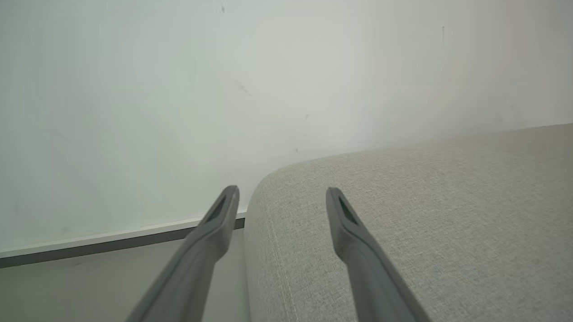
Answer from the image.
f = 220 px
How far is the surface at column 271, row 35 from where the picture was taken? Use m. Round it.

0.50 m.

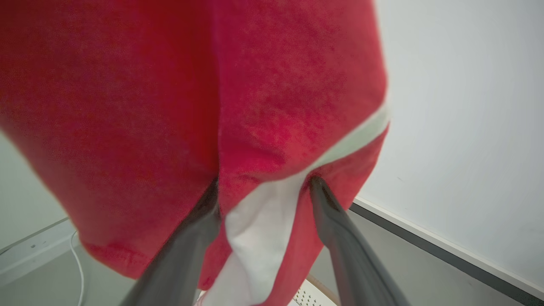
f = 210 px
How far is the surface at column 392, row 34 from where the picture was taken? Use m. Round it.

0.45 m.

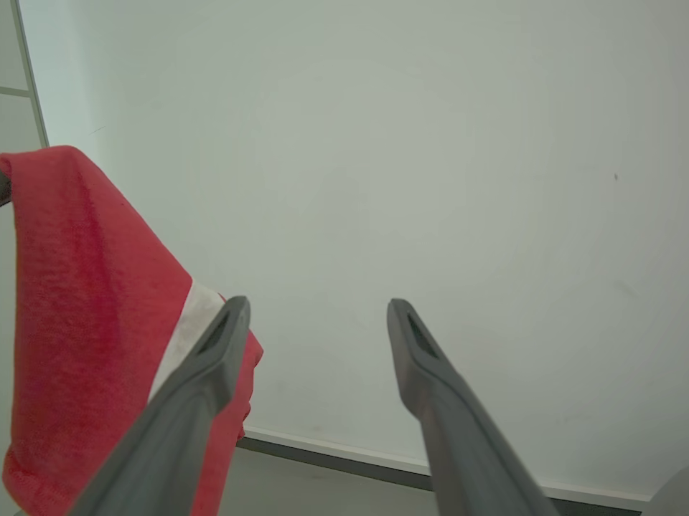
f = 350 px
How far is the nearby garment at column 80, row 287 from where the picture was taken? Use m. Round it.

0.17 m.

